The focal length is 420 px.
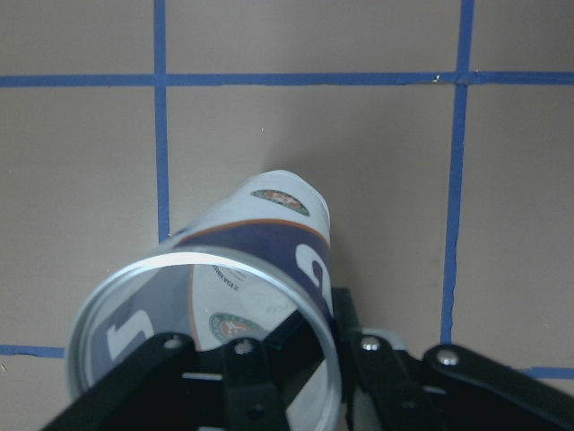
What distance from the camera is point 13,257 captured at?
1.216ft

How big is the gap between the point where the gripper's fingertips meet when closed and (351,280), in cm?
19.5

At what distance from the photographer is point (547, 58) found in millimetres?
322

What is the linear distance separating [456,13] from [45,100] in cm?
34.3

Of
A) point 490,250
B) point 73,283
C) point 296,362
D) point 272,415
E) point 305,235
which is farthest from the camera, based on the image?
point 73,283

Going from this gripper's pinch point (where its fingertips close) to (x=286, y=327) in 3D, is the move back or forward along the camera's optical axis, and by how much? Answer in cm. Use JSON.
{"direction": "back", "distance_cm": 2.7}

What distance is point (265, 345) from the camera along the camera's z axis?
11.7cm

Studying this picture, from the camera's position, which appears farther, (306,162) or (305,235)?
(306,162)

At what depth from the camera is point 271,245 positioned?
15.3 cm

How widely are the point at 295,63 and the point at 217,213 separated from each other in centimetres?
20.3

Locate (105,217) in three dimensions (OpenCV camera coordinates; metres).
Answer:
(-0.163, 0.003, 0.361)

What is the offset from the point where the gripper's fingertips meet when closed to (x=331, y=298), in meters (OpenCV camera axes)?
(0.002, -0.008, -0.006)

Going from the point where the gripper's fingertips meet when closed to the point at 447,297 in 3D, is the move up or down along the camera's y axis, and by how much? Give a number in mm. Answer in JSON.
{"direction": "down", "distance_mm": 30}

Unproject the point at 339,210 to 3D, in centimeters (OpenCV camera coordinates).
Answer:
(3.7, -0.3, 34.5)

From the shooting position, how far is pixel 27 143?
0.359 m

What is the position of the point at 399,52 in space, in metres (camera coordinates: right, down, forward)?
(0.083, -0.127, 0.330)

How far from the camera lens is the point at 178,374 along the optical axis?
0.336ft

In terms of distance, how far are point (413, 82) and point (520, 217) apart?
0.453 ft

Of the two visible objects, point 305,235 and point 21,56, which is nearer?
point 305,235

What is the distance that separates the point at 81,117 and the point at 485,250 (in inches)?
13.89

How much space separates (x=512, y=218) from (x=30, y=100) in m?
0.412

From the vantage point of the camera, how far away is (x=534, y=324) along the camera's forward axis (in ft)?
1.121

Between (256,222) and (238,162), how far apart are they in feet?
0.618

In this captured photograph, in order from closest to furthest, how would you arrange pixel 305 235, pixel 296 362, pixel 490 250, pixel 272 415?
pixel 272 415, pixel 296 362, pixel 305 235, pixel 490 250

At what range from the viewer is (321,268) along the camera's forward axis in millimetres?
170

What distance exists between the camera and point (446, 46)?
327 mm
